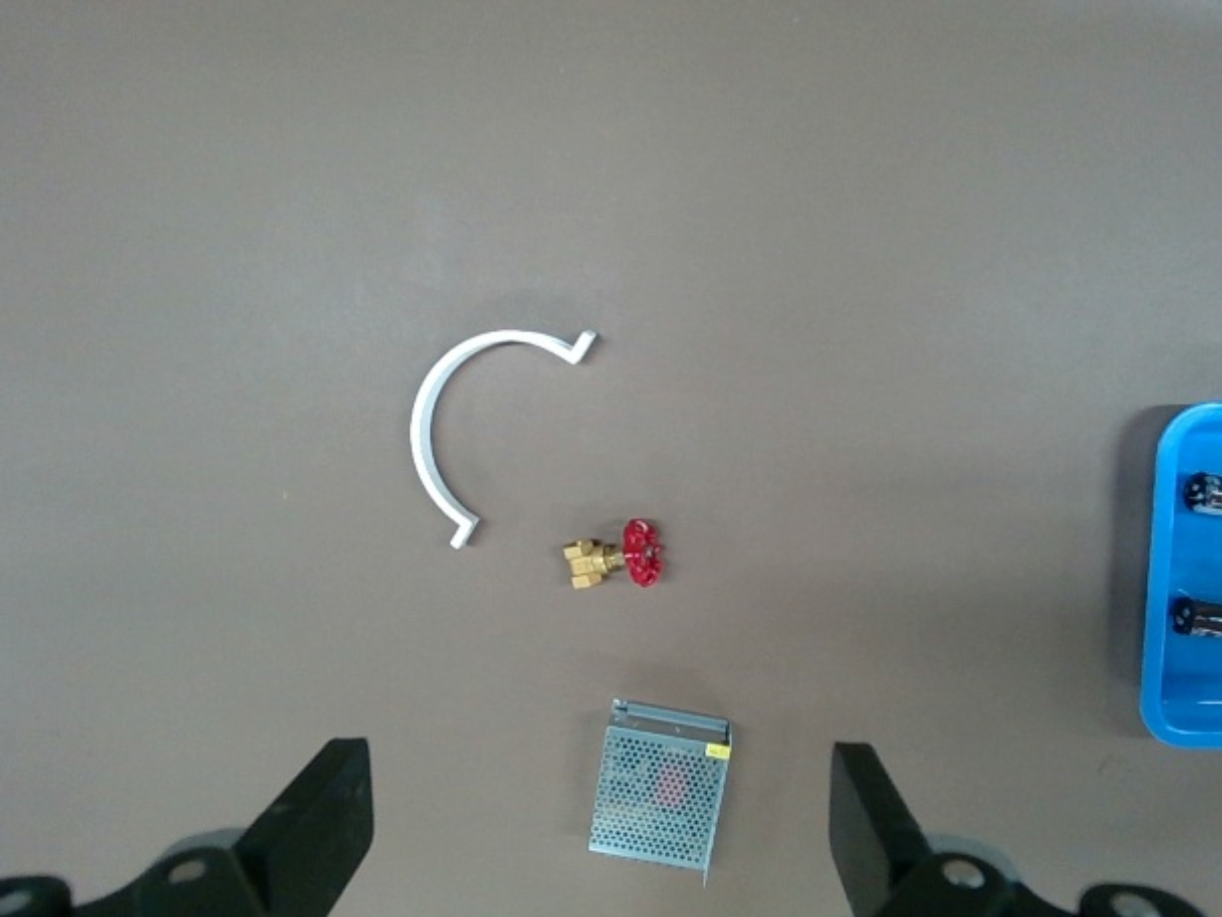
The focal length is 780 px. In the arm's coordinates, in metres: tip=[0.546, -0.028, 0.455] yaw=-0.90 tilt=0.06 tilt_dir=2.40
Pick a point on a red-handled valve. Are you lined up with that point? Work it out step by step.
Red-handled valve: pixel (591, 558)
Spot straight below the gripper: (673, 512)
Offset right in the image ≈ -0.063 m
Offset up in the image ≈ -0.033 m
Image right, in the arm's axes = (cos(yaw), sin(yaw)) = (cos(-0.90), sin(-0.90)) = (0.622, -0.783)
Image up, in the arm's axes = (-sin(yaw), cos(yaw)) = (0.783, 0.622)
Move = offset right · image right + offset up · image up = -0.063 · (0.622, -0.783) + (-0.033) · (0.783, 0.622) = (-0.065, 0.029) m
Goal = tip + move = (0.546, -0.028) + (-0.065, 0.029) = (0.481, 0.001) m
Length of the move = √((-0.065)² + 0.029²) = 0.071 m
Lined up (within 0.02 m)? 0.071 ≥ 0.02, so no
